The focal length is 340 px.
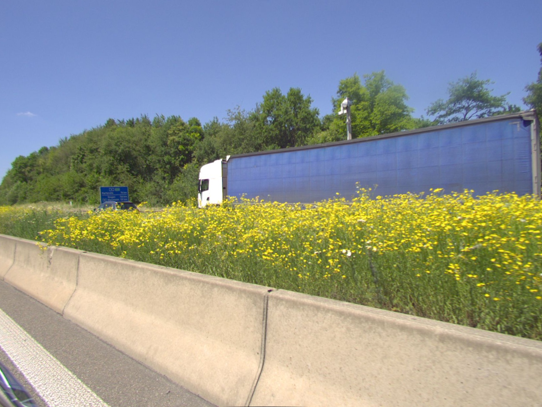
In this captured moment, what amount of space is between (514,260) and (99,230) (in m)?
5.24

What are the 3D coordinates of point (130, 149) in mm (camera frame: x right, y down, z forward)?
(-28584, -10707, 68553)

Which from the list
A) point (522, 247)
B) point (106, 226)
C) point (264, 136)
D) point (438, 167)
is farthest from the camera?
point (264, 136)

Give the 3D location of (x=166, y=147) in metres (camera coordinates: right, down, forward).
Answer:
(-19.97, -10.40, 64.57)

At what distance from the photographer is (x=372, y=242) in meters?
2.84

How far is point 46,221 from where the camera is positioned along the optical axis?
25.9ft

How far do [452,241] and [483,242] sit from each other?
20 cm

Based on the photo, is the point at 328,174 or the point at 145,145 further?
the point at 145,145

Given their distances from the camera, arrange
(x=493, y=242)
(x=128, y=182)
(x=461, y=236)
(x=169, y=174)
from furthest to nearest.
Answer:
(x=169, y=174)
(x=128, y=182)
(x=461, y=236)
(x=493, y=242)

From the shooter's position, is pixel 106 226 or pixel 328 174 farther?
pixel 328 174

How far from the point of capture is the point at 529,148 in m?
10.1

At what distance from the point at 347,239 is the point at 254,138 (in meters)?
47.5

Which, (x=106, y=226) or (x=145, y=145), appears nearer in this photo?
(x=106, y=226)

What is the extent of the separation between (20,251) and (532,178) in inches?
521

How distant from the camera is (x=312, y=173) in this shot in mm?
15133

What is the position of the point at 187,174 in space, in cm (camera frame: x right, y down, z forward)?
(-1418, -488, 5733)

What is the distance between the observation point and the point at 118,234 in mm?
5078

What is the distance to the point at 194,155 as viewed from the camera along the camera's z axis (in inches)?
2362

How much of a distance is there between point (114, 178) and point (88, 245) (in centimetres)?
6878

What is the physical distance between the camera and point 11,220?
10.2 meters

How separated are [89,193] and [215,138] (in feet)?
106

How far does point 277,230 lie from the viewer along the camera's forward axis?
3.43 metres

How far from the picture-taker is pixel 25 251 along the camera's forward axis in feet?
20.8
